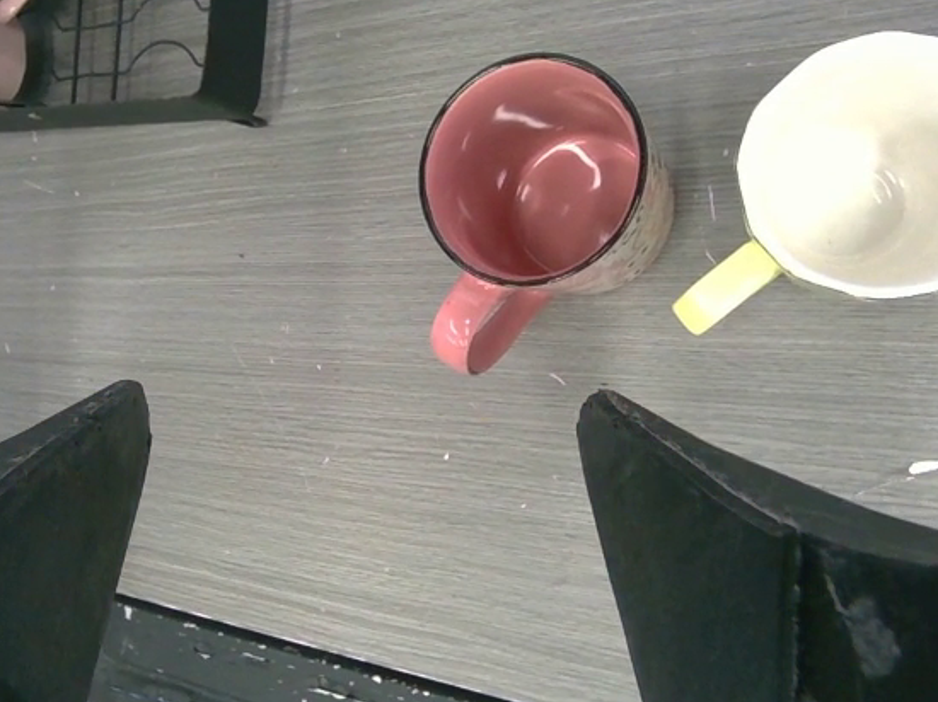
In the picture, is moving to the yellow handle from the centre a move away from or towards the left edge?
away from
Which side should I shove the black dish rack at pixel column 132, row 65 from, right or left, so it slides out of the frame across the more distant side edge?
left
To fix the centring error on the yellow handle, should the camera be rotated left or right?
right
